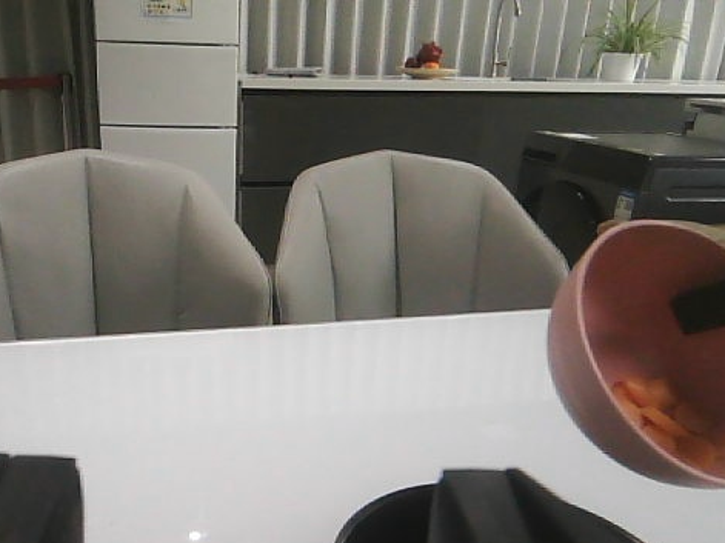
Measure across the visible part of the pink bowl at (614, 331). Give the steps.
Physical size ≈ 12.4 cm
Edge pixels: (650, 222), (650, 476)
Size in the image = 476 - 222 = 254 px
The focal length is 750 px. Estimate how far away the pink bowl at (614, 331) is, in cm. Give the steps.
Distance = focal length · physical size / size in the image = 750 · 12.4 / 254 = 36.6 cm
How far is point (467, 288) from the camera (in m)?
1.260
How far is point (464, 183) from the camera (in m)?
1.260
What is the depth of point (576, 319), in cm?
33.3
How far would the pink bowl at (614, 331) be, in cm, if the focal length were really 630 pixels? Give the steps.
Distance = focal length · physical size / size in the image = 630 · 12.4 / 254 = 30.8 cm
